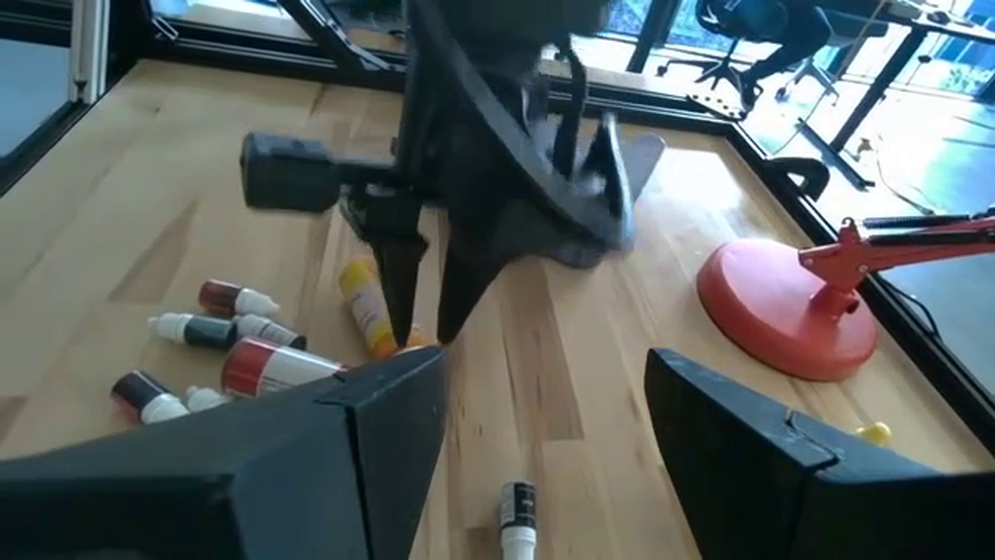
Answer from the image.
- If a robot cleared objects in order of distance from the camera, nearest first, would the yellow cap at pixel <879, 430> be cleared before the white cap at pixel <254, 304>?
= yes
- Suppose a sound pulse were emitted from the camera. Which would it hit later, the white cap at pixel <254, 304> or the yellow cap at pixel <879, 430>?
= the white cap
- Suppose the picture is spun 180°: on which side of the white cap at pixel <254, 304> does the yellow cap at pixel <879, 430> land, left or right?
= left
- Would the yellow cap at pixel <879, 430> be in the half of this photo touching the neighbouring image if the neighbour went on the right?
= yes
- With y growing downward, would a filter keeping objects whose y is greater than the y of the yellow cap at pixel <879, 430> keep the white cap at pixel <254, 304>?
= no
